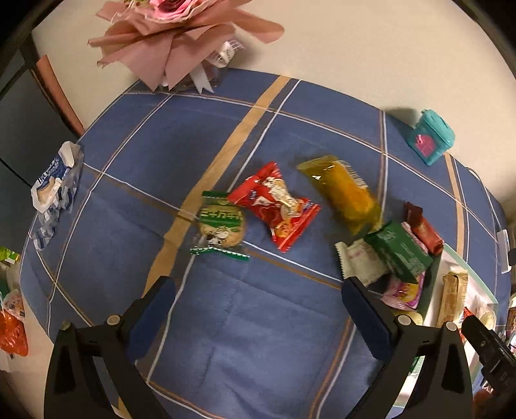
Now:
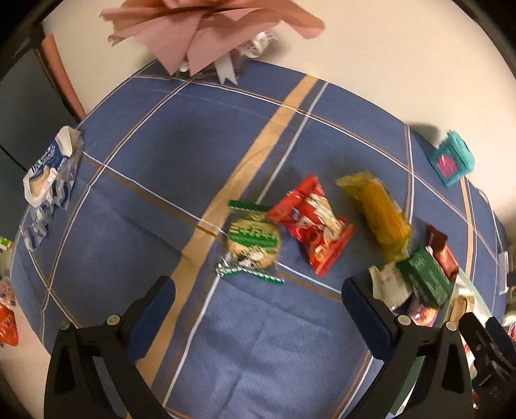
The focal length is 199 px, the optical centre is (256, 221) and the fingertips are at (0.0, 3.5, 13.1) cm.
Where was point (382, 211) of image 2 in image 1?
[344, 188]
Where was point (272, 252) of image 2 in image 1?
[236, 230]
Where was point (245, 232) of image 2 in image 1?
[213, 215]
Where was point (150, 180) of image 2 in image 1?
[139, 181]
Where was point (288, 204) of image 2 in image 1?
[246, 187]
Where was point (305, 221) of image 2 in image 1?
[262, 200]
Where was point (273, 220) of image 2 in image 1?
[234, 202]
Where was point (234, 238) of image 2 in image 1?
[204, 220]
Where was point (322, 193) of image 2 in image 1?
[278, 176]
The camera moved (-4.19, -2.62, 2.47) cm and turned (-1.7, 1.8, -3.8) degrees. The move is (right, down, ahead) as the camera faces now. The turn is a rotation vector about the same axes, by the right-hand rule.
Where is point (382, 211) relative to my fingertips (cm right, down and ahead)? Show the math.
Same point in image 1: (344, 188)
Lens distortion: too large to triangulate
Estimated depth: about 18.3 cm
Right of the camera: about 13.4 cm
Down from the camera: about -1.1 cm
From the fingertips = (right, down, depth) - fingertips = (13.4, -1.1, 18.3) - (0.0, 3.5, 13.1) = (13.4, -4.6, 5.2) cm
If I closed now, would that point be between the fingertips? no
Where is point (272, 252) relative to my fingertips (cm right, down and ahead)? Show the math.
Same point in image 1: (236, 230)
Lens distortion: small
Corrected for the turn = (236, 230) rotated by (1.7, -1.8, 3.8) degrees = (229, 223)
Disparity in x = 229 - 272 = -43 px
Pixels from centre = 229 - 256 = -27 px
Depth = (focal length * move right - pixels from centre * move ahead) / disparity = (199 * (-4.19) - (-27) * 2.47) / (-43) = (-833.81 - (-66.69)) / (-43) = -767.12 / (-43) = 17.8 cm
Right of the camera = (x - centre x) * depth / focal length = (272 - 256) * 17.8 / 199 = 1.4 cm
Down from the camera = (y - centre y) * depth / focal length = (252 - 221) * 17.8 / 199 = 2.8 cm
From the fingertips = (right, down, depth) - fingertips = (1.4, 2.8, 17.8) - (0.0, 3.5, 13.1) = (1.4, -0.7, 4.7) cm
If I closed now, would that point be between the fingertips? no
